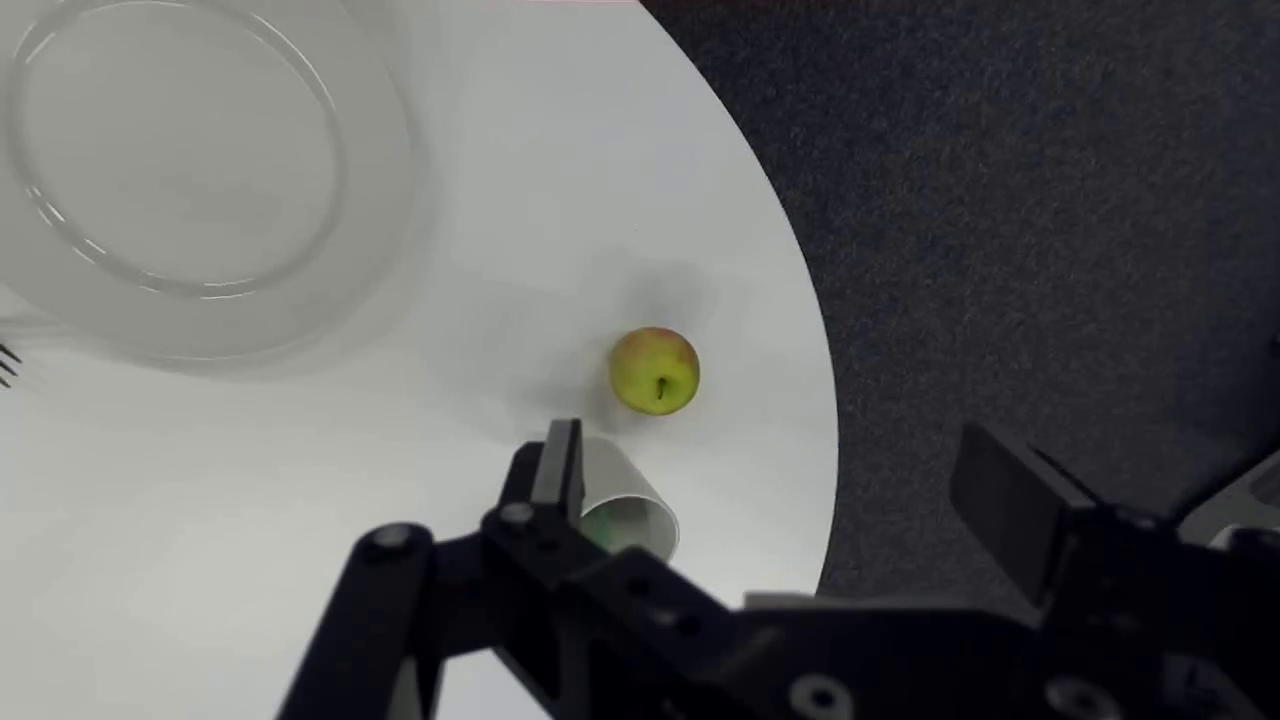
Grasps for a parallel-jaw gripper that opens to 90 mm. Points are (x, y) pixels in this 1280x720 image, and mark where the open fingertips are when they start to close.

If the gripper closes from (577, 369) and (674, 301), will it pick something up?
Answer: No

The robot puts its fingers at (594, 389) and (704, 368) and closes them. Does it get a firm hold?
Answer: Yes

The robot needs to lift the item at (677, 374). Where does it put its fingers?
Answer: [[603, 400], [694, 330]]

